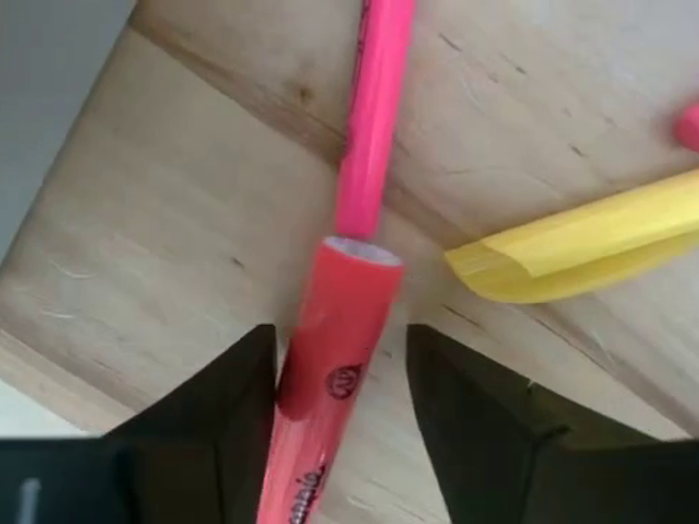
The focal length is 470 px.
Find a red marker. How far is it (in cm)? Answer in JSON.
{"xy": [358, 270], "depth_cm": 8.9}
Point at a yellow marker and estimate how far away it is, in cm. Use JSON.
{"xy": [575, 252], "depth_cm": 9.2}
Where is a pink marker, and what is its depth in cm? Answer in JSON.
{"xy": [364, 165], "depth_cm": 9.4}
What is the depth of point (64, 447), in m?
0.034
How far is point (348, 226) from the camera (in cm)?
9.8
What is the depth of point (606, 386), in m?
0.109
